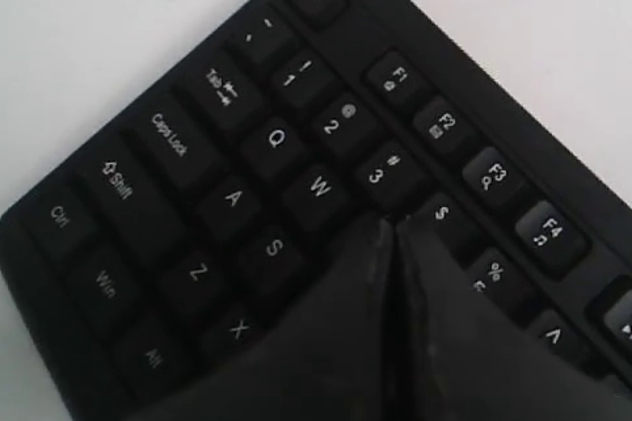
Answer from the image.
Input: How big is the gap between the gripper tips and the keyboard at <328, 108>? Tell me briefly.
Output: It measures 7.2cm.
